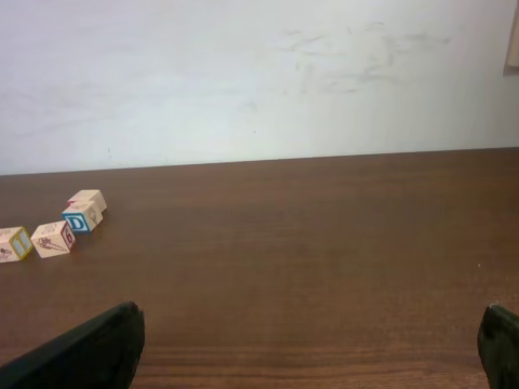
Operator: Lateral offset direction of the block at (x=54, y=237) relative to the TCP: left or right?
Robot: left
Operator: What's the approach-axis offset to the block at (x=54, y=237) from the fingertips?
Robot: roughly 10.7 in
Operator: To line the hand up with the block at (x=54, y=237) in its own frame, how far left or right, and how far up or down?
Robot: 11.7 in to the left, 5.6 in down
